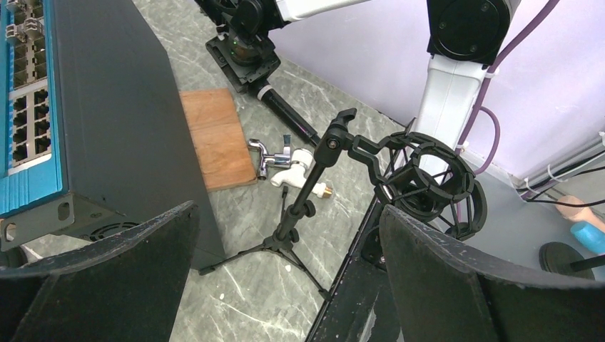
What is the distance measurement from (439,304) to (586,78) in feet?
2.116

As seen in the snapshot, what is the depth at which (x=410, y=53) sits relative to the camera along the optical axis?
2.048ft

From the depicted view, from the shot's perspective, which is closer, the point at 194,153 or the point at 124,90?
the point at 124,90

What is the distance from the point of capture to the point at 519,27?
1.649 ft

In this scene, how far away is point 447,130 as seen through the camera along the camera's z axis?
0.351m

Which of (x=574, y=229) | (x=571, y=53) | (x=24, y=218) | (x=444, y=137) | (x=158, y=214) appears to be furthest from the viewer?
(x=574, y=229)

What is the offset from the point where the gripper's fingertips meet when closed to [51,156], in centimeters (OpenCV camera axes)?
(-14.7, -2.8, 3.7)

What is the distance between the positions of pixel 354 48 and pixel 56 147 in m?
0.616

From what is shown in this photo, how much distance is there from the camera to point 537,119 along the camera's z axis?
598 mm

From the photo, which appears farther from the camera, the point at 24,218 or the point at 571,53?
the point at 571,53

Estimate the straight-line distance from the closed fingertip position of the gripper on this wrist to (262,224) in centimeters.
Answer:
37.2

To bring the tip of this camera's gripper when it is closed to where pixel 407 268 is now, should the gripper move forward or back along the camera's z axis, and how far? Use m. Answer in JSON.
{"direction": "back", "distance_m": 0.039}

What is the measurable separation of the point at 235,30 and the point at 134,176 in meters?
0.271

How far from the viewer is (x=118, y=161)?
249mm

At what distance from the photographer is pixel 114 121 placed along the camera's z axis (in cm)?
27.3

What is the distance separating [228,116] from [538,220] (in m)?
0.691

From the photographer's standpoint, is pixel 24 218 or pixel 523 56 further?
pixel 523 56

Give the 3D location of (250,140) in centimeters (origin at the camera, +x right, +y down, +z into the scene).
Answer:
(-9.4, -6.0, 57.2)

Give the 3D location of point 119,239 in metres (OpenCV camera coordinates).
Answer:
(-0.058, 0.021, 0.097)

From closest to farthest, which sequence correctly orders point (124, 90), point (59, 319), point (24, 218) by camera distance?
1. point (59, 319)
2. point (24, 218)
3. point (124, 90)

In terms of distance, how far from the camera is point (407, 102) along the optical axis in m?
0.709

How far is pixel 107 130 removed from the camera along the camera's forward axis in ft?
0.830

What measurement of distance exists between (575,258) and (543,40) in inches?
17.05

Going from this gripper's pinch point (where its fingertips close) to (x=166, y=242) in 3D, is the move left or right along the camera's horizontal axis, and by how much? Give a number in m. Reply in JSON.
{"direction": "left", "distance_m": 0.043}

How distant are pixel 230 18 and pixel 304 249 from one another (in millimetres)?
367

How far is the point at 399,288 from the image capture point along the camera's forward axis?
11.9 centimetres

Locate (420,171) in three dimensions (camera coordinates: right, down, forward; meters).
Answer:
(0.087, -0.001, 0.224)
